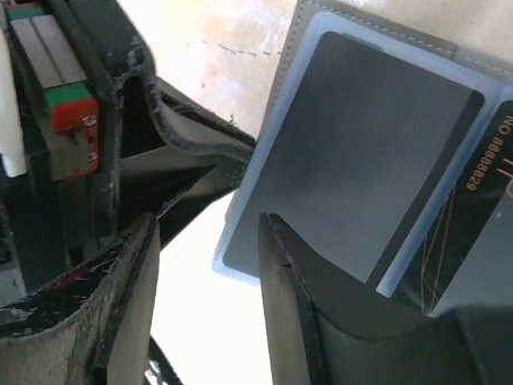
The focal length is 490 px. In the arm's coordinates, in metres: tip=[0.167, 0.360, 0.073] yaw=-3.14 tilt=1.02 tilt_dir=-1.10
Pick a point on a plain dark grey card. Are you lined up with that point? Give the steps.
Plain dark grey card: pixel (360, 145)
Spot straight below the gripper: (232, 217)
Offset right in the picture ≈ 0.034 m
Offset up in the picture ≈ 0.023 m
Picture right, in the arm's axes = (cos(yaw), sin(yaw)) = (cos(-3.14), sin(-3.14)) = (-1.000, -0.002)
Picture up, in the arm's axes = (-sin(yaw), cos(yaw)) = (0.002, -1.000)
Move = offset right × picture right + offset up × picture up = 0.034 × (-1.000, -0.002) + 0.023 × (0.002, -1.000) = (-0.034, -0.023) m
New position = tip + move = (0.167, 0.360) + (-0.034, -0.023) = (0.133, 0.337) m
Length of the move = √((-0.034)² + (-0.023)²) = 0.041 m
Lined up (within 0.02 m)? 0.041 ≥ 0.02, so no
